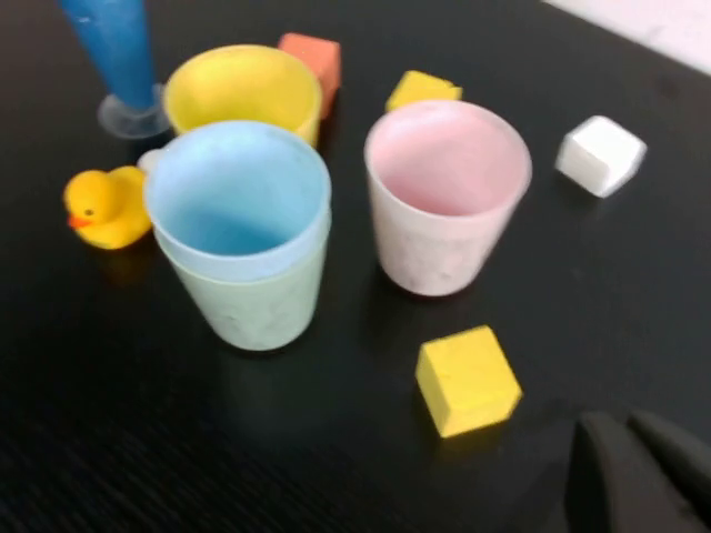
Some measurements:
Depth estimate for the spot at pixel (52, 36), please. Roughly is fine. Answer in a sentence.

From where the picture was taken, the spot at pixel (52, 36) is about 0.49 m away.

The spot at pixel (569, 88) — depth? Roughly is fine. Answer in a sentence.

The distance between the lens and the spot at pixel (569, 88) is 0.49 m.

what is distance of the spot at pixel (649, 68) to the camera
Roughly is fine. Answer in a sentence.

The spot at pixel (649, 68) has a depth from the camera of 0.51 m.

Which one is farther, camera-wise: the spot at pixel (636, 331) or the spot at pixel (339, 24)? Answer in a sentence.

In this photo, of the spot at pixel (636, 331) and the spot at pixel (339, 24), the more distant one is the spot at pixel (339, 24).

farther from camera: the spot at pixel (231, 243) or the spot at pixel (590, 120)? Answer in a sentence.

From the camera's viewpoint, the farther of the spot at pixel (231, 243) and the spot at pixel (590, 120) is the spot at pixel (590, 120).

I need the actual distance from the spot at pixel (339, 24) to the spot at pixel (636, 331), not the on-screen one. Roughly is fine. Reply in plain English.

Straight-line distance, the spot at pixel (339, 24) to the spot at pixel (636, 331): 0.31 m.

